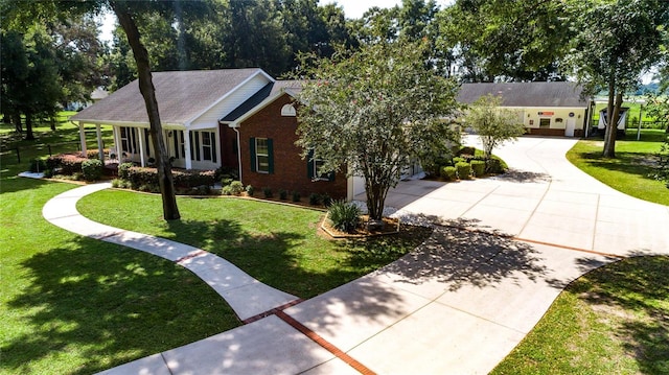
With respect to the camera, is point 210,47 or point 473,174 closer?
point 473,174

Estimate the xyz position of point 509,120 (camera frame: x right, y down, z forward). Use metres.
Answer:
(8.80, -3.36, 20.25)

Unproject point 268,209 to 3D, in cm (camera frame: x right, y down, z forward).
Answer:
(-240, 79, 1457)

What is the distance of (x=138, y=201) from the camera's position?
16219 millimetres

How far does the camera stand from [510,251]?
32.6ft

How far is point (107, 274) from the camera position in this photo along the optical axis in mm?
8836

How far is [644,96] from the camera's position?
652 centimetres

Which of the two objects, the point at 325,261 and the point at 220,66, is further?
the point at 220,66

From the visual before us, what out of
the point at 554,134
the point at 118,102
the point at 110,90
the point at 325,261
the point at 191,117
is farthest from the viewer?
the point at 110,90

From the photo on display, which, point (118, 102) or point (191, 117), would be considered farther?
point (118, 102)

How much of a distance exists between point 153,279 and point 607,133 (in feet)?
94.8

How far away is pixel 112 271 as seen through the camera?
354 inches

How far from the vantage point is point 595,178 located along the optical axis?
19328 mm

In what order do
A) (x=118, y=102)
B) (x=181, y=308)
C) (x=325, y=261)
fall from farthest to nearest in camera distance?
(x=118, y=102)
(x=325, y=261)
(x=181, y=308)

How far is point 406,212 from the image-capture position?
13.8 metres

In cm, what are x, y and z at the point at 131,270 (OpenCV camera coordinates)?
(-457, 186, 905)

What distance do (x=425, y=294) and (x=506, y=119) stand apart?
600 inches

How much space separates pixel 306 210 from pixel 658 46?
10364 millimetres

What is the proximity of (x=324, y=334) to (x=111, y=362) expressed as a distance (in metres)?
3.04

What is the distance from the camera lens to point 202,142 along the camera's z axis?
20.8 m

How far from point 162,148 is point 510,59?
12320mm

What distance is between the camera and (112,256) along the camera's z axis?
9.95 meters

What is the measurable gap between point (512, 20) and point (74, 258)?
14225 mm
